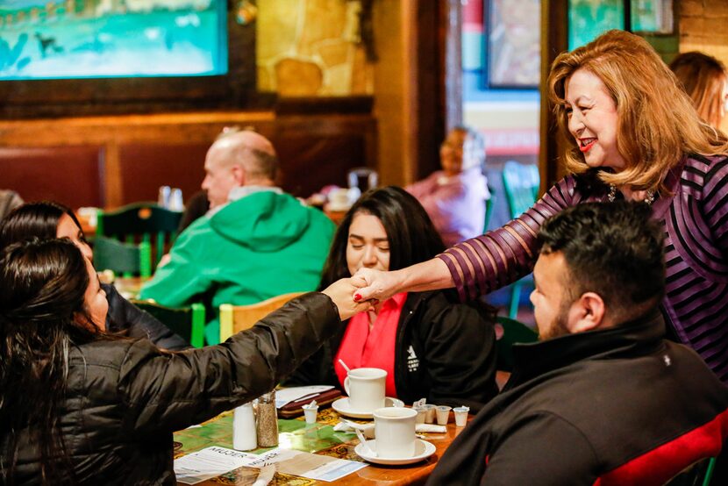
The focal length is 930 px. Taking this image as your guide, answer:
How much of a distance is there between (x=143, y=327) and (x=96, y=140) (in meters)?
4.79

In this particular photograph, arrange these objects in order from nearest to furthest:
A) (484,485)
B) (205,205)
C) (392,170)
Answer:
(484,485) → (205,205) → (392,170)

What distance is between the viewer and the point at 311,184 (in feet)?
26.3

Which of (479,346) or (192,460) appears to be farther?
(479,346)

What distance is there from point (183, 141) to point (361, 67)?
1.73m

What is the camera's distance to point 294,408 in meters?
2.48

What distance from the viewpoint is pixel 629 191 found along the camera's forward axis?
2.27 metres

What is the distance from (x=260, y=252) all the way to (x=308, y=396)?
4.84 ft

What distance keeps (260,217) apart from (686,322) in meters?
2.14

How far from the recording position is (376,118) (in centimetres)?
816

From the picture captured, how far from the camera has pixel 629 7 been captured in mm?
3182

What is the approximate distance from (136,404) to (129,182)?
594 cm

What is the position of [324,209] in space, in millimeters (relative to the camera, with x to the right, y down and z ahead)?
(-298, -252, 6965)

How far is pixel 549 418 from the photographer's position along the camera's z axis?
1488 millimetres

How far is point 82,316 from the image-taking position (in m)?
1.84

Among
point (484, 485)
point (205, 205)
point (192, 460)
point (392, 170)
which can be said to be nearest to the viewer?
point (484, 485)

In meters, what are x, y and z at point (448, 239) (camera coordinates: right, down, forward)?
(0.60, -0.03, 6.56)

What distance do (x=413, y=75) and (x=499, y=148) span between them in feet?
5.49

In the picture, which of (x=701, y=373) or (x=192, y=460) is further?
(x=192, y=460)

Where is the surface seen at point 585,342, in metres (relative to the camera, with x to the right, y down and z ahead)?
(0.37, 0.17, 1.58)

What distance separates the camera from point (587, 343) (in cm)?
158

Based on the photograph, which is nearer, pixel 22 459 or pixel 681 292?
pixel 22 459

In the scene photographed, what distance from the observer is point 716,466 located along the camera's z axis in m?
2.27
